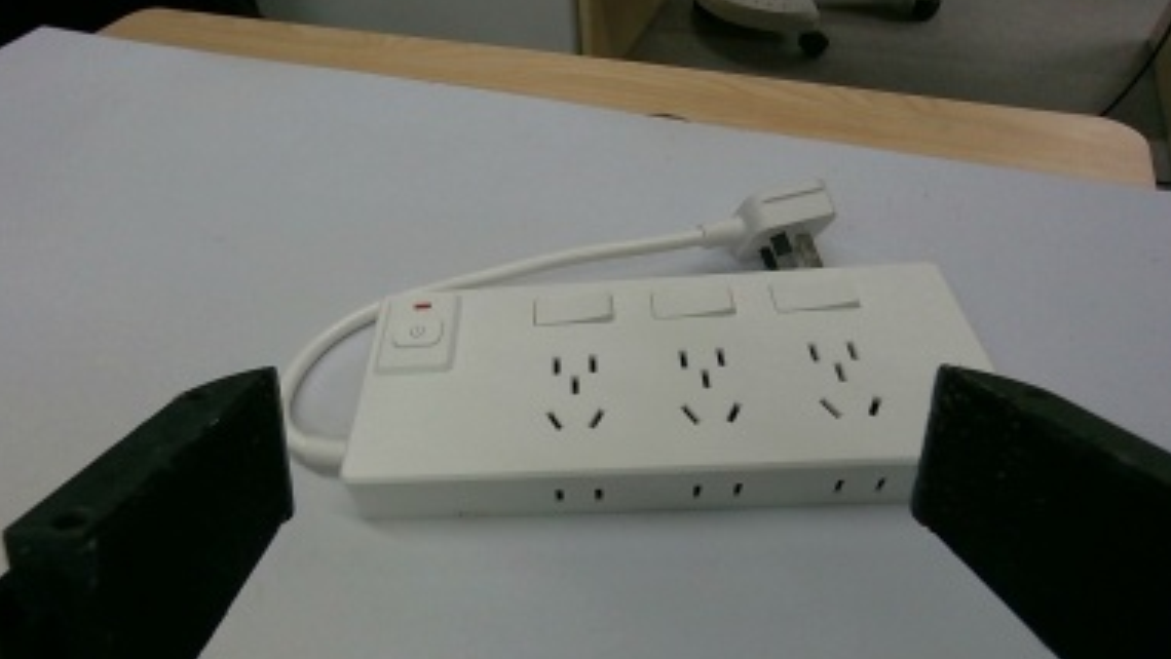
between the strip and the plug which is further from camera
The plug.
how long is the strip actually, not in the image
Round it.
25 centimetres.
